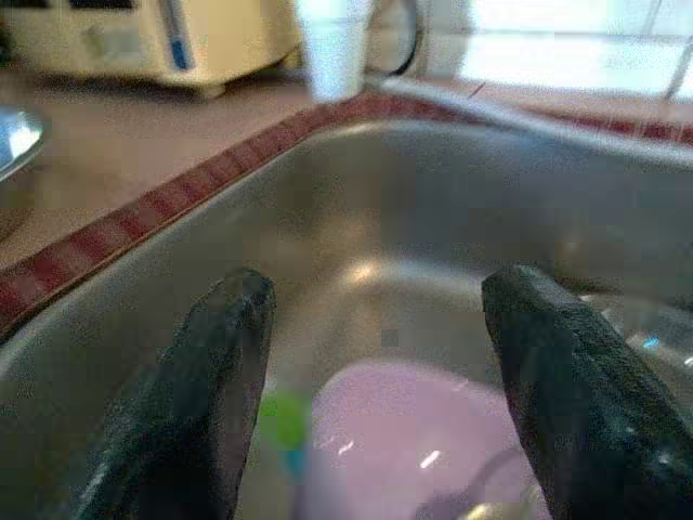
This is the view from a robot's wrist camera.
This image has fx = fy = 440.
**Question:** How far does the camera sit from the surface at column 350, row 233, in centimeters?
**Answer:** It's about 34cm away.

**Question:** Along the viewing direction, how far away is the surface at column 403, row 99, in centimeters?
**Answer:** Close to 33cm.

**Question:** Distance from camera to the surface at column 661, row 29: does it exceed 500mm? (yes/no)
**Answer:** No.

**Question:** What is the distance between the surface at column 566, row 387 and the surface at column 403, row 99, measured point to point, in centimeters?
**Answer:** 29cm

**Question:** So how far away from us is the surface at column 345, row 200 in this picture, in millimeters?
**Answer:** That's 329mm.

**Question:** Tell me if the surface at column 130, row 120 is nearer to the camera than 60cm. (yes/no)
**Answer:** Yes.

